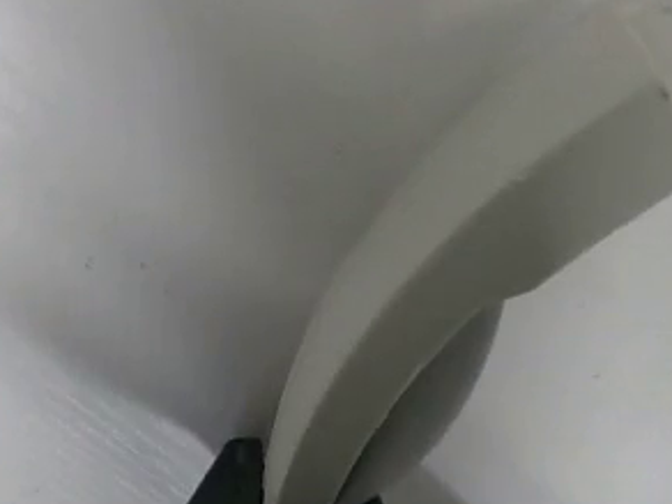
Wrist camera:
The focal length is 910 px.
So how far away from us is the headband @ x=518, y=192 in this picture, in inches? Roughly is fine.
3 inches.

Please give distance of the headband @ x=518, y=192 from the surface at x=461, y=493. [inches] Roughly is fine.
4 inches.

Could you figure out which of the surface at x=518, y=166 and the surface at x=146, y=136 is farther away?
The surface at x=146, y=136.

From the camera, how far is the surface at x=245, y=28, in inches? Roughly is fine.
5 inches.

